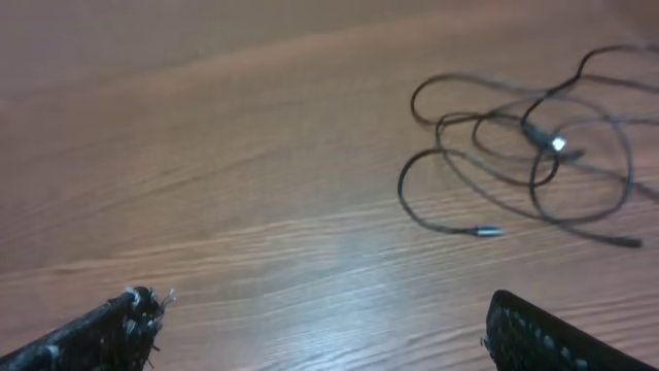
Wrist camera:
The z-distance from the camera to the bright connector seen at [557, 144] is 44.6 centimetres.
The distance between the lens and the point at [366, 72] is 56.2 centimetres.
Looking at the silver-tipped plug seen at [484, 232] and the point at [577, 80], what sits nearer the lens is the silver-tipped plug seen at [484, 232].
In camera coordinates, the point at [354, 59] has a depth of 58.2 centimetres.
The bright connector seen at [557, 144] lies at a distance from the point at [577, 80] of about 13.6 centimetres.
